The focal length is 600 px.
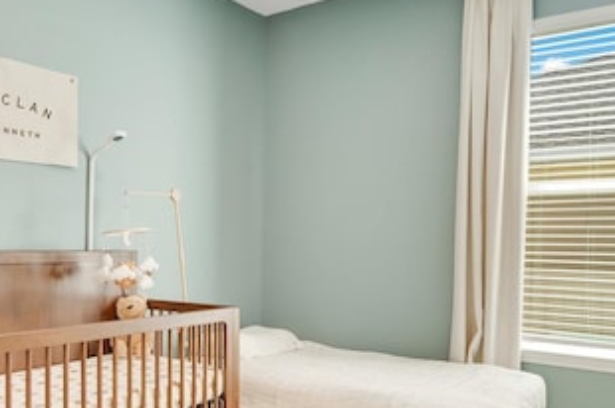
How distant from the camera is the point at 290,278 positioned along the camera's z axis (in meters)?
3.90

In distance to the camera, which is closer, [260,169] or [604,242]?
[604,242]

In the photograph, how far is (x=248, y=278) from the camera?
392 cm

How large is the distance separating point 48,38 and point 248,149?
4.94 feet

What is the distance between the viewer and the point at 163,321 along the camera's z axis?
2.28 m

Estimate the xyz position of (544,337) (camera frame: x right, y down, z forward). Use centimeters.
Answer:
(119, 69, 310)

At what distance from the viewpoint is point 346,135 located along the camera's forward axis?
12.2 feet

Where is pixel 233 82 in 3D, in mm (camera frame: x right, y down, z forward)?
(-479, -762, 3844)

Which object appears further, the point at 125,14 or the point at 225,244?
the point at 225,244

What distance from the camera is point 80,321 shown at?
2.73 metres

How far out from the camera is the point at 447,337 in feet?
10.8

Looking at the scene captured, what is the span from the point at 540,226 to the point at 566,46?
2.95 feet

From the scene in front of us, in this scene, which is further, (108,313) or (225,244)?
(225,244)

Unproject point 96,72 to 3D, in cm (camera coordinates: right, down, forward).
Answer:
(-105, -65, 296)

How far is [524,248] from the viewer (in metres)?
3.09

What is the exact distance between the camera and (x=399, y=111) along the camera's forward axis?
3.54 m

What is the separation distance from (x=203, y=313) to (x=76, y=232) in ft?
2.79

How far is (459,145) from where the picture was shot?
323 centimetres

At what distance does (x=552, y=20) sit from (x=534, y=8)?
4.6 inches

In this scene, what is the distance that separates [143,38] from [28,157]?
97 centimetres

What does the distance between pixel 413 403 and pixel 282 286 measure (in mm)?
1738
